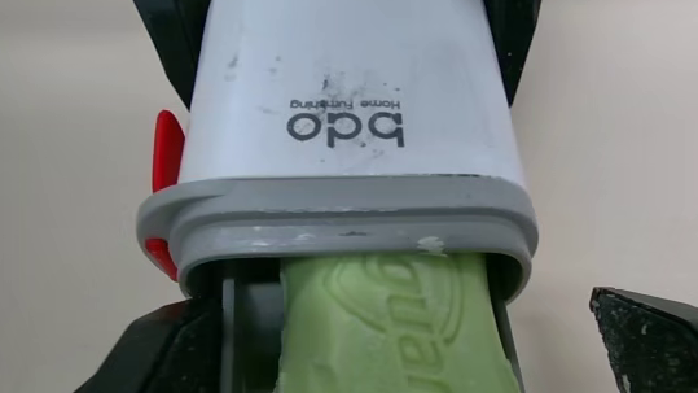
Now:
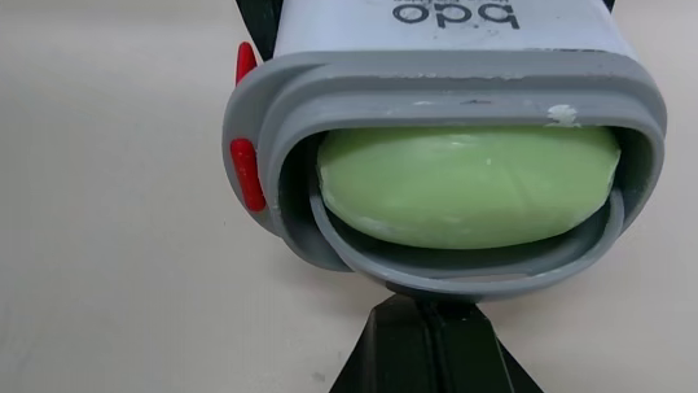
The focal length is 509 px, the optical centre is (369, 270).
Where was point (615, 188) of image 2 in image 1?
on the gripper
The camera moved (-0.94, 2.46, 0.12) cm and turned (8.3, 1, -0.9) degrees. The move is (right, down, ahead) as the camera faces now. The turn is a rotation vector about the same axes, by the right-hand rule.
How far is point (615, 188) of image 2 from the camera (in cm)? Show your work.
Same point in image 1: it moves with the camera, so can't triangulate
Depth by eye ≈ 8.2 cm
